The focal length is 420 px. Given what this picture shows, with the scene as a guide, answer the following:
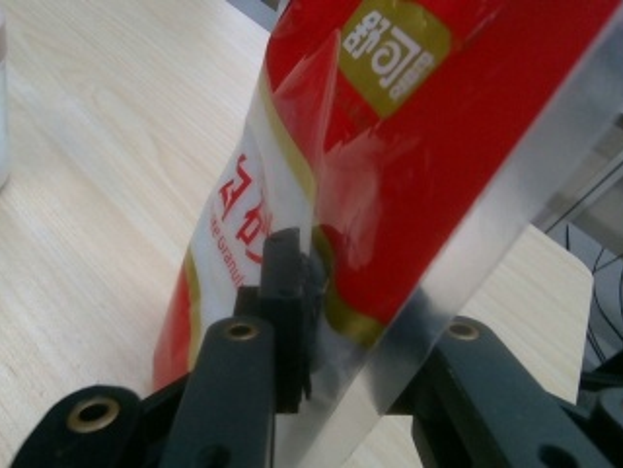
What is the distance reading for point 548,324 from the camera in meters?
0.37

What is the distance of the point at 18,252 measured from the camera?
0.682ft

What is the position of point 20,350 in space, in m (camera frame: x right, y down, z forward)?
(-0.127, 0.051, 0.176)

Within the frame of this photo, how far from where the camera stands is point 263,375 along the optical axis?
6.1cm

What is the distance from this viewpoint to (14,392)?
0.16 meters

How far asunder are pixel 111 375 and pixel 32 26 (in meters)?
0.36

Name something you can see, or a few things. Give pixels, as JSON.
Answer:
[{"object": "pouch", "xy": [380, 125]}]

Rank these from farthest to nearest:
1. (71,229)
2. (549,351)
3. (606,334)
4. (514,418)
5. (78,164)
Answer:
1. (606,334)
2. (549,351)
3. (78,164)
4. (71,229)
5. (514,418)

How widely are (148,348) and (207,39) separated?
0.43 m

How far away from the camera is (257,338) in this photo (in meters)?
0.07

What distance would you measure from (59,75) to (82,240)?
0.622 feet

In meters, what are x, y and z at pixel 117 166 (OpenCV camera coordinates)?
(-0.135, -0.047, 0.286)

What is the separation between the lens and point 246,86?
1.507 ft

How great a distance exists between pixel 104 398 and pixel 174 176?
0.863 feet

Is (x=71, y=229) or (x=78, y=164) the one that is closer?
(x=71, y=229)

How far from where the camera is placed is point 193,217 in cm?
28.1

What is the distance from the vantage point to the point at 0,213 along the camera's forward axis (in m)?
0.22

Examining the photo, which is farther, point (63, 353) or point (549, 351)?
point (549, 351)
